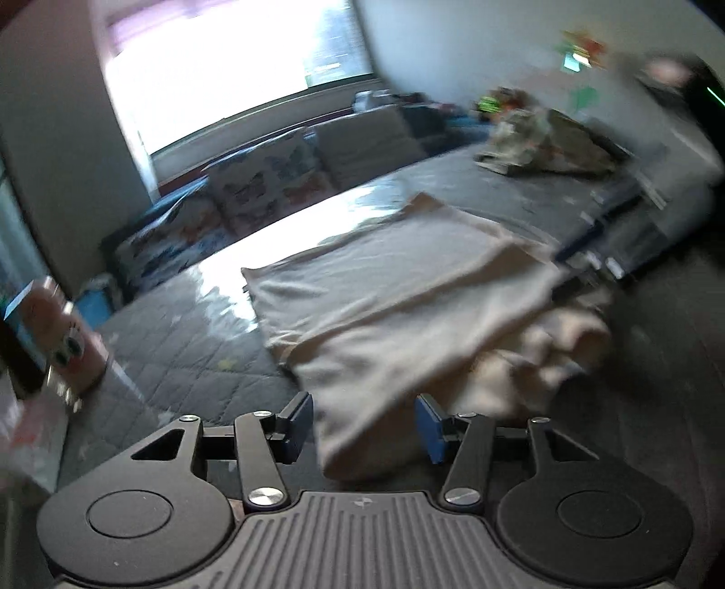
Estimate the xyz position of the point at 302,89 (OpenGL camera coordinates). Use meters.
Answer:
(-0.520, 1.892, -2.274)

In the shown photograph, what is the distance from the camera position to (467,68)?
1.696 meters

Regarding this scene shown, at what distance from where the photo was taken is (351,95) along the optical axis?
7.791ft

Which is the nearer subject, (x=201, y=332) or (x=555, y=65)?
(x=201, y=332)

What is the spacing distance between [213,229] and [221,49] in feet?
5.581

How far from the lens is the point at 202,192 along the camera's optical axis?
4.947ft

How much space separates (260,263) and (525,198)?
0.380m

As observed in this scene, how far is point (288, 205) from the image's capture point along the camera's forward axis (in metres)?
1.652

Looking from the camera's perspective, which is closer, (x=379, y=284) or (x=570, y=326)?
(x=570, y=326)

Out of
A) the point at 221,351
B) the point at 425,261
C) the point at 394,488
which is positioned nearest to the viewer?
the point at 394,488

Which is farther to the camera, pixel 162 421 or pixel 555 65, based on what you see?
pixel 555 65

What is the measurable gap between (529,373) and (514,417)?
3.1cm

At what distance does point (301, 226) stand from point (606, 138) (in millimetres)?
614

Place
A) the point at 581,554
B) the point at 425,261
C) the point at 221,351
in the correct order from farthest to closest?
the point at 425,261, the point at 221,351, the point at 581,554

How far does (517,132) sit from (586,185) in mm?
179

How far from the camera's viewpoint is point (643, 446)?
0.423 ft

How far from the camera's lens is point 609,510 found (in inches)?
1.72

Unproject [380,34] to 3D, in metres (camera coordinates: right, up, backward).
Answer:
(0.122, 2.376, -2.059)

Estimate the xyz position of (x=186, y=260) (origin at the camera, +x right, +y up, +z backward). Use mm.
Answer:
(-841, 276, -1401)

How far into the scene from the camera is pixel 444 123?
78.17 inches

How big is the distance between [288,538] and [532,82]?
7.054 ft

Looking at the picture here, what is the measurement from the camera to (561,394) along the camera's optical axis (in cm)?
17.6

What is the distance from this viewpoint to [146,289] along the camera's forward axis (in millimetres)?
1313
